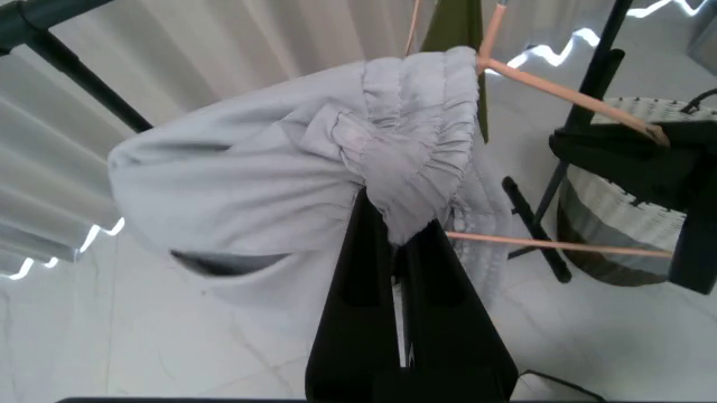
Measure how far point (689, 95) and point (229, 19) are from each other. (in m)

1.664

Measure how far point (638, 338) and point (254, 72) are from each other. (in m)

1.460

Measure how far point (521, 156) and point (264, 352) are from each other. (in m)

1.196

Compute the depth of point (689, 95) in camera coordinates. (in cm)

136.6

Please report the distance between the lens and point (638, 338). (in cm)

105.7

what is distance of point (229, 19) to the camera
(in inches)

42.1

